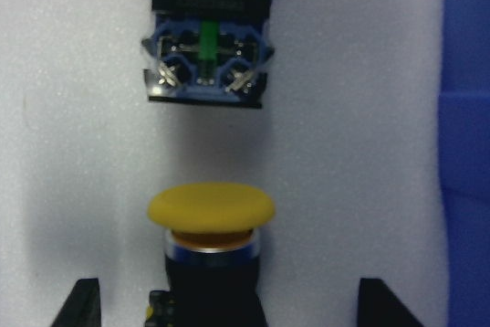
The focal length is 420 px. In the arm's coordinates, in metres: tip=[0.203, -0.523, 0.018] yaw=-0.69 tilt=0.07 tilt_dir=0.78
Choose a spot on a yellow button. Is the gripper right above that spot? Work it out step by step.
Yellow button: pixel (211, 206)
Spot straight below the gripper: (233, 287)
Offset right in the image ≈ -0.008 m
Offset up in the image ≈ 0.036 m
Image right, in the arm's axes = (cos(yaw), sin(yaw)) = (cos(-0.69), sin(-0.69)) = (0.771, -0.637)
Image up, in the arm's axes = (-sin(yaw), cos(yaw)) = (0.637, 0.771)
Move = offset right × image right + offset up × image up = -0.008 × (0.771, -0.637) + 0.036 × (0.637, 0.771) = (0.017, 0.033) m
Goal = tip + move = (0.203, -0.523) + (0.017, 0.033) = (0.220, -0.490) m
Distance to move = √(0.017² + 0.033²) = 0.037 m
Lined up (within 0.02 m)? 0.037 ≥ 0.02, so no
